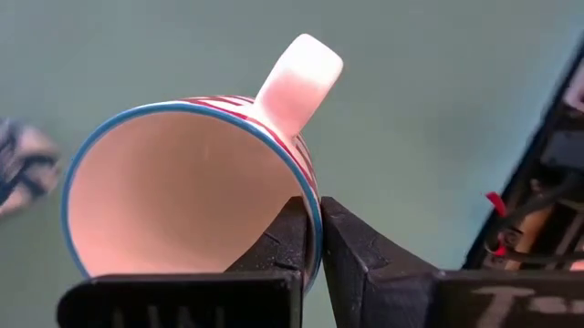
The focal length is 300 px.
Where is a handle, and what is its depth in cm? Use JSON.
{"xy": [297, 73], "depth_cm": 9.8}
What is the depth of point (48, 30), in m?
0.24
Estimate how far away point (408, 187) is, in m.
0.26
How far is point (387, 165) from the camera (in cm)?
25.4
